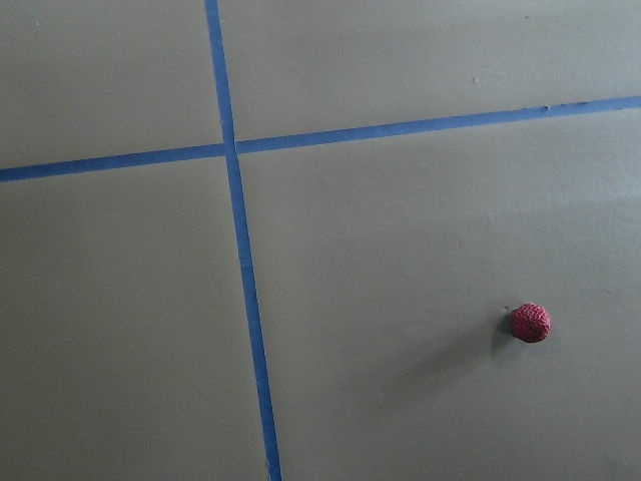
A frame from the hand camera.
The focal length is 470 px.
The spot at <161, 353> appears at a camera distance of 36 cm.
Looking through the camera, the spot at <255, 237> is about 36 cm away.
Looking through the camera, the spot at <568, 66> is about 39 cm away.
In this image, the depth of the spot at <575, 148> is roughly 39 cm.
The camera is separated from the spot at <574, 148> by 39 cm.
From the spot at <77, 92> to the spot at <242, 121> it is 13 cm.
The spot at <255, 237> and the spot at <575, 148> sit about 28 cm from each other.
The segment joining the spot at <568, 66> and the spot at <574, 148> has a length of 7 cm.
